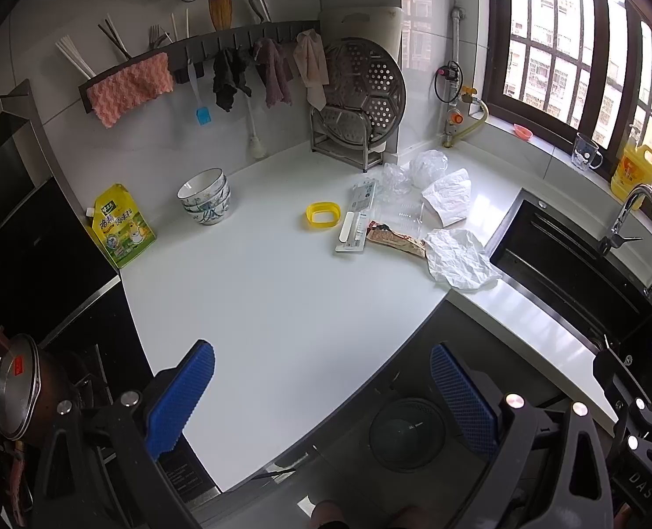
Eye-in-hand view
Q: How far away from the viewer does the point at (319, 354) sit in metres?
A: roughly 0.373 m
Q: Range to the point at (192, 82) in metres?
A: roughly 0.416 m
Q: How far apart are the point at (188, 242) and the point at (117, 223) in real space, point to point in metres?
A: roughly 0.192 m
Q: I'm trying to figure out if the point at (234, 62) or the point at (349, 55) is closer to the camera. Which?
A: the point at (234, 62)
